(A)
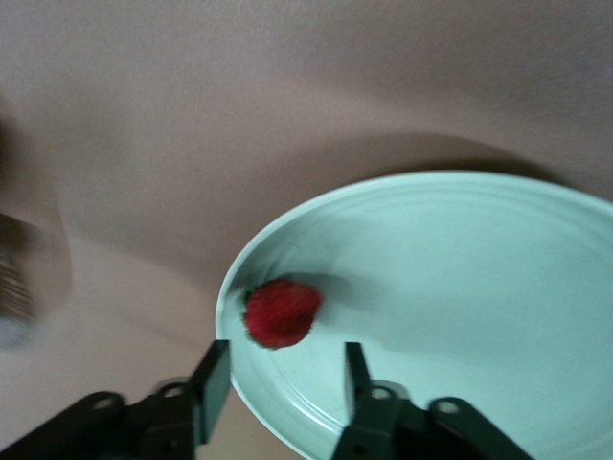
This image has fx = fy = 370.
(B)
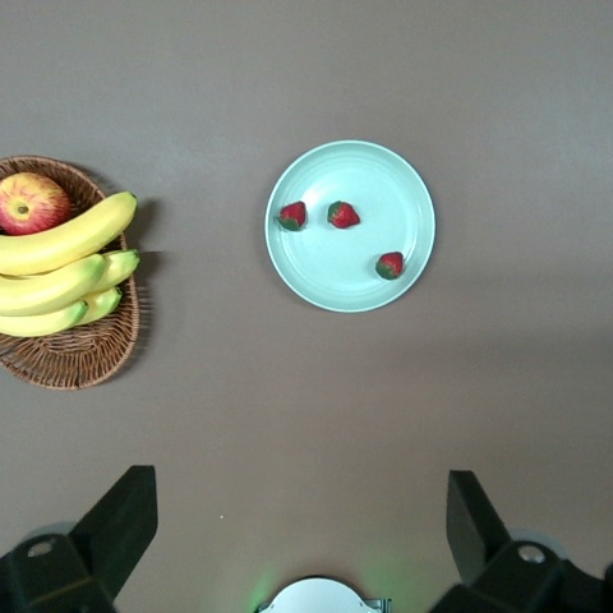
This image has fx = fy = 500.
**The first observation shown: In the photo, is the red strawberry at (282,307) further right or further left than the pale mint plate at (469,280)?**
Left

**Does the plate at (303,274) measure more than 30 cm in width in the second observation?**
No

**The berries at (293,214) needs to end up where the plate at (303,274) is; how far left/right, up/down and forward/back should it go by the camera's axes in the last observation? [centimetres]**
Right by 1.0 cm; down by 6.5 cm; forward by 3.6 cm

